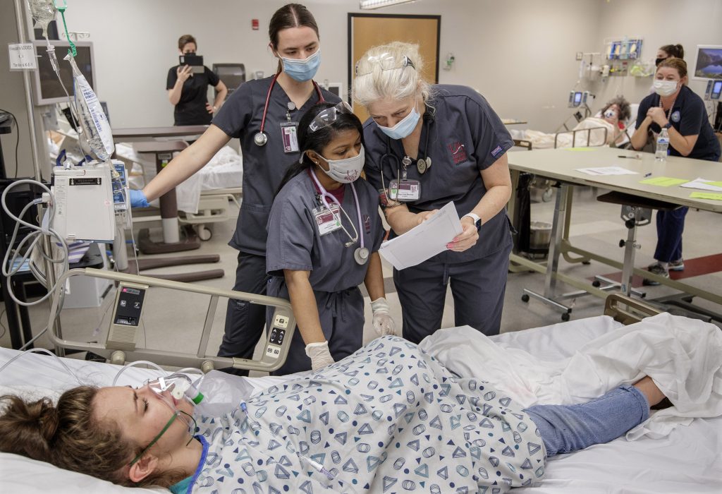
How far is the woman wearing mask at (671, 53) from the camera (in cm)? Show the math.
Endpoints: (655, 58), (684, 51)
True size ≈ 22.0 cm
Apparent size = √((684 - 655)² + (58 - 51)²) = 30 px
Focal length ≈ 580 px
Depth = focal length · true size / apparent size = 580 · 22.0 / 30 = 425.3 cm
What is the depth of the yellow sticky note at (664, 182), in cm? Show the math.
Endpoints: (643, 179), (687, 182)
True size ≈ 22.4 cm
Apparent size = √((687 - 643)² + (182 - 179)²) = 44 px
Depth = focal length · true size / apparent size = 580 · 22.4 / 44 = 295.3 cm
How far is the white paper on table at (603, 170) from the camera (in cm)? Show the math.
Endpoints: (578, 172), (631, 170)
True size ≈ 30.0 cm
Apparent size = √((631 - 578)² + (172 - 170)²) = 53 px
Depth = focal length · true size / apparent size = 580 · 30.0 / 53 = 328.3 cm
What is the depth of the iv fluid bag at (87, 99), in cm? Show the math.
Endpoints: (68, 50), (107, 160)
True size ≈ 32.7 cm
Apparent size = √((107 - 68)² + (160 - 50)²) = 117 px
Depth = focal length · true size / apparent size = 580 · 32.7 / 117 = 162.1 cm
